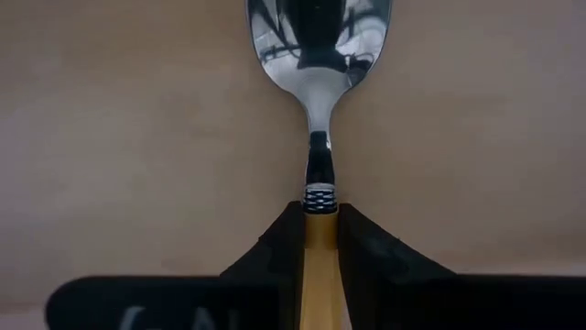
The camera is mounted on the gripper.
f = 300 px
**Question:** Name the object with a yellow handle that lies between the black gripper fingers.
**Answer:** A spoon

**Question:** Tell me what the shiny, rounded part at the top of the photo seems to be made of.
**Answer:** Polished metal

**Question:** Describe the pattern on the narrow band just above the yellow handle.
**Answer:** The band has rows of small raised, textured marks running around it.

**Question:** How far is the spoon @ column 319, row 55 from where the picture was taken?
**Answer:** about 9.7 cm

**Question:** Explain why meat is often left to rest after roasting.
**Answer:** Resting helps the meat hold on to its juices when it is cut.

